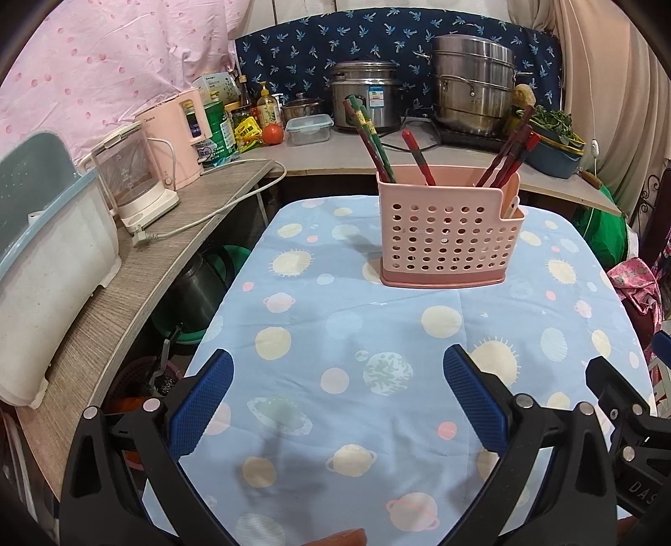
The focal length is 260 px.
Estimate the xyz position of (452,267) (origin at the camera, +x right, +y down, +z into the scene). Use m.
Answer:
(0.149, -0.006, 0.309)

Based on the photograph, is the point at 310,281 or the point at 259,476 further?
the point at 310,281

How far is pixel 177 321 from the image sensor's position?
0.527 metres

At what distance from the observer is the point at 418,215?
265 mm

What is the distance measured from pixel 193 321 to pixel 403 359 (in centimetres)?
49.5

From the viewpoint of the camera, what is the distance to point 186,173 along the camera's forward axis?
1.807 feet

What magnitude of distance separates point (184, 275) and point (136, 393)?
355mm

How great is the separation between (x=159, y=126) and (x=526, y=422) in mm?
732

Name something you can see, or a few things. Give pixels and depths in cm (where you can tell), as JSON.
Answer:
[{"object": "white bin", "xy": [45, 269]}, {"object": "wooden counter", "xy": [139, 261], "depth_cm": 34.5}, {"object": "blue planet-print tablecloth", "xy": [377, 336], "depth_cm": 28.8}, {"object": "white utensil", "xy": [512, 206], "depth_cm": 27.3}, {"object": "rice cooker", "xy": [365, 98]}, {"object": "pink perforated utensil basket", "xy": [448, 234], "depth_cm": 27.3}]

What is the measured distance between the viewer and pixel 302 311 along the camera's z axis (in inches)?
12.87

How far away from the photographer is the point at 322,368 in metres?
0.266

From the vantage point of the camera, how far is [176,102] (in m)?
0.442

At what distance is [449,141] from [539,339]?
2.074 ft

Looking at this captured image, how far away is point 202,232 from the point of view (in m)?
0.383

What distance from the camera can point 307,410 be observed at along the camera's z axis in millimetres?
233

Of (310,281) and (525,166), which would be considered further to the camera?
(525,166)

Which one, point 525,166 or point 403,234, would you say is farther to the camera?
point 525,166

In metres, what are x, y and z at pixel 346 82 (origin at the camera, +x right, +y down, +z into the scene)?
(0.033, -0.602, 0.659)
